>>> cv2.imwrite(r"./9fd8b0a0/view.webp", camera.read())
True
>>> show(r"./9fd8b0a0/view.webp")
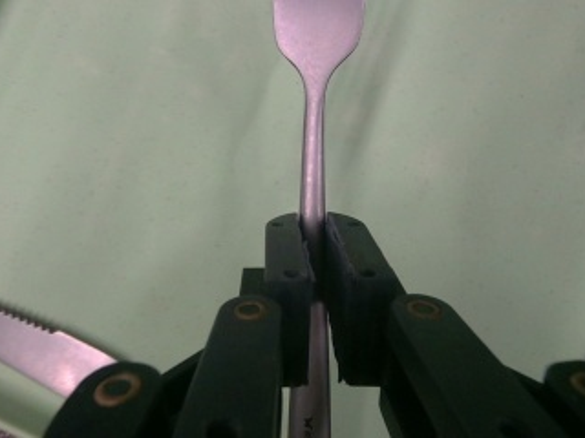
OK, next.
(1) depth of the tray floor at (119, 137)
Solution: Its depth is about 0.150 meters.
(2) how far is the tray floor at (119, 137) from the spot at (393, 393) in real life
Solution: They're about 0.133 meters apart.
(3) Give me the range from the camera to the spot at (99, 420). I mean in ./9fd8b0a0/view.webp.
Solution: 0.046 meters from the camera.
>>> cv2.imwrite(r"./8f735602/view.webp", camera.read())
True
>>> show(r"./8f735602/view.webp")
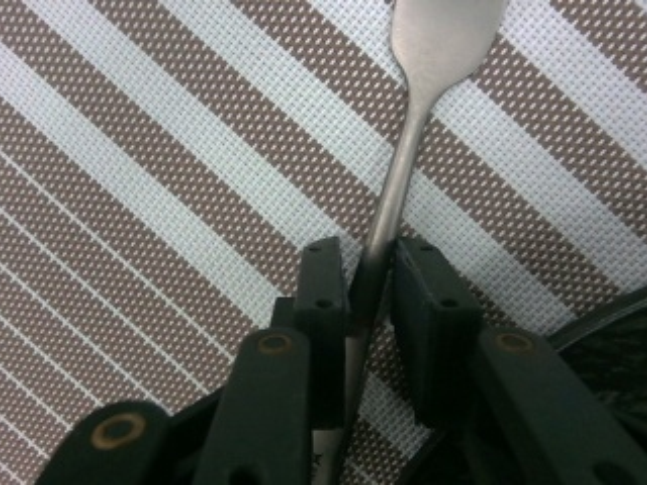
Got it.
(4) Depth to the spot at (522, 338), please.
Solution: The camera is 0.068 meters from the spot at (522, 338).
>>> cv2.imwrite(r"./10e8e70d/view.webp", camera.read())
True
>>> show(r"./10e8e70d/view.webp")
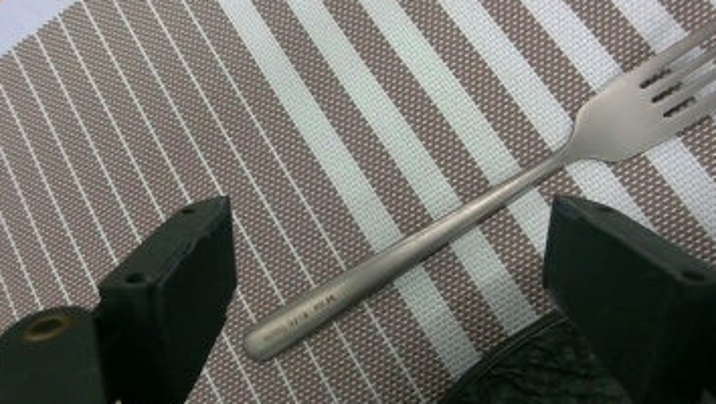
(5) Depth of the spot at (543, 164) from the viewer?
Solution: The depth is 0.144 meters.
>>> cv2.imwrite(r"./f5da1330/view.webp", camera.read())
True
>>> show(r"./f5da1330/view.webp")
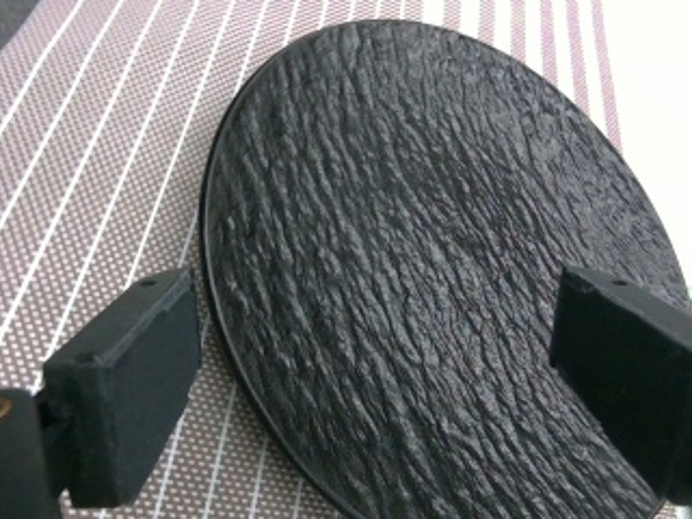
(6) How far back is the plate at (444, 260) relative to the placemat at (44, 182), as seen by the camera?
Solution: Roughly 0.037 meters.
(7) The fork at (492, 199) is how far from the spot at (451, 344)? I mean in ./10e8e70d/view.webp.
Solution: Somewhere around 0.050 meters.
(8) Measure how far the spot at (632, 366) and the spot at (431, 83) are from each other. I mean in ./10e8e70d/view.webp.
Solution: approx 0.109 meters
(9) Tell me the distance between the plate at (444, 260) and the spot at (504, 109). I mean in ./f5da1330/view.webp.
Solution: About 0.088 meters apart.
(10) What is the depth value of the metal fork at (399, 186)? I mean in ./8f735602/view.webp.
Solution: It's 0.101 meters away.
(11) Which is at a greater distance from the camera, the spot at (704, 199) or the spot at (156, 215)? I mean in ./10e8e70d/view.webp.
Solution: The spot at (156, 215) is further away.
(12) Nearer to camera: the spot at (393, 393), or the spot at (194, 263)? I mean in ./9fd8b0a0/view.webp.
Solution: the spot at (393, 393)
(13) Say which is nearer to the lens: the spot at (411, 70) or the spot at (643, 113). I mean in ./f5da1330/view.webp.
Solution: That's the spot at (411, 70).
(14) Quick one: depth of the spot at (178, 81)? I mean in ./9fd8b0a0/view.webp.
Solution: About 0.151 meters.
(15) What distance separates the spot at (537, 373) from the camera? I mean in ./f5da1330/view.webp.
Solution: It's 0.177 meters away.
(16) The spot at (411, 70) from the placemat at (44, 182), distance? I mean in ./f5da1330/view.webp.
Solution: I'd say 0.147 meters.
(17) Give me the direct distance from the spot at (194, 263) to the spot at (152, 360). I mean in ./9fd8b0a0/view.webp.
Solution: It comes to 0.040 meters.
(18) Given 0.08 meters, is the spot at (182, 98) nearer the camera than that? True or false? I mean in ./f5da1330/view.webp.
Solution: false
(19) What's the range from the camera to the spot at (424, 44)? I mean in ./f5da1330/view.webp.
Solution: The depth is 0.208 meters.
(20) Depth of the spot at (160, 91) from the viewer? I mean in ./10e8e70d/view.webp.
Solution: Looks like 0.175 meters.
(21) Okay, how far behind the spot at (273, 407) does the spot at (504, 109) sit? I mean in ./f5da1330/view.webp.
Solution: Approximately 0.094 meters.
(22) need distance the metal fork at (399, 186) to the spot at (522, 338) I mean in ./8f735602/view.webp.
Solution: Straight line: 0.046 meters.
